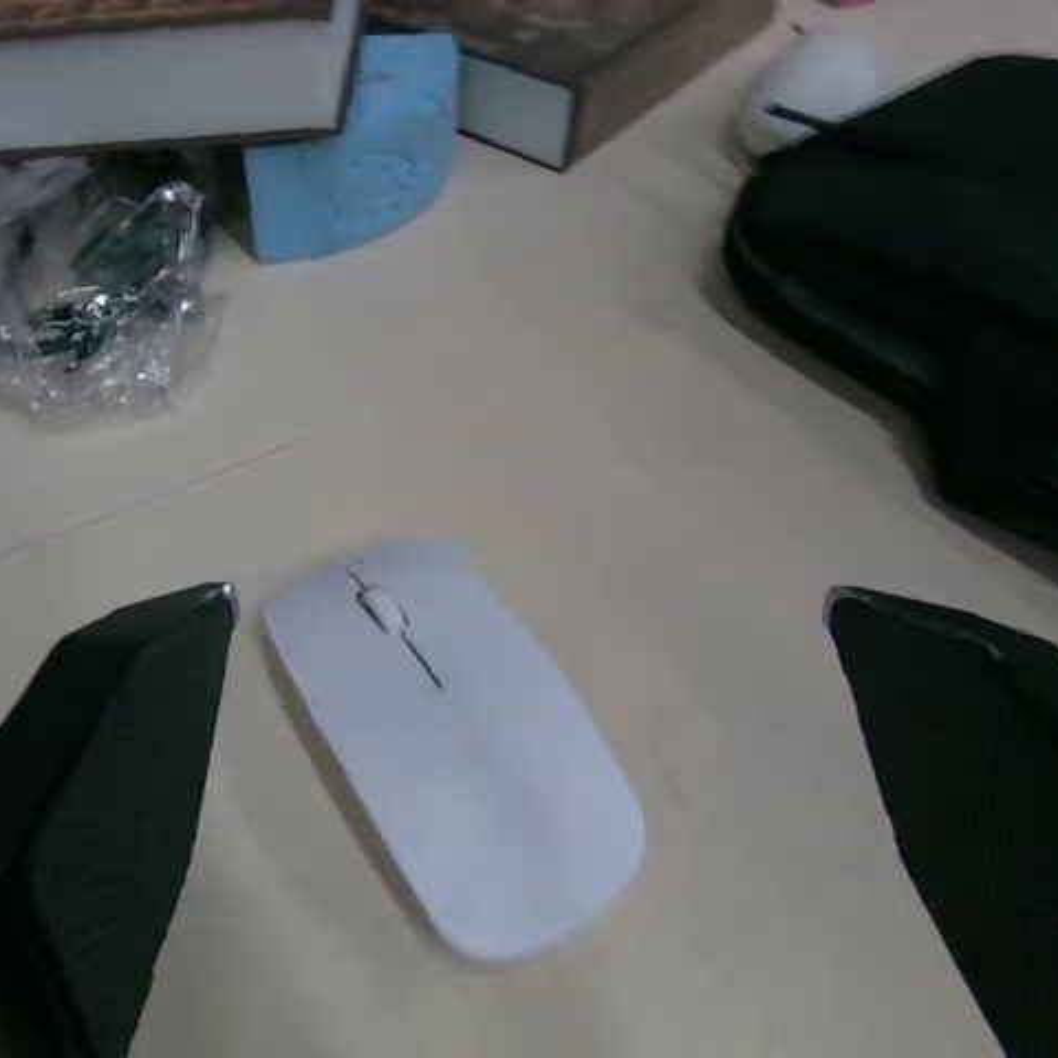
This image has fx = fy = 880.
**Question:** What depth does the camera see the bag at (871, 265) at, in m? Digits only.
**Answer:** 0.308

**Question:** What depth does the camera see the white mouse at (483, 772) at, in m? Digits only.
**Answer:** 0.204

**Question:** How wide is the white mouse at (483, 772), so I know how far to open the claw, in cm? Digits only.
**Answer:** 5.8

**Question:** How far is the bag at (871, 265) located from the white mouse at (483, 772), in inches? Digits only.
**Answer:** 9.1

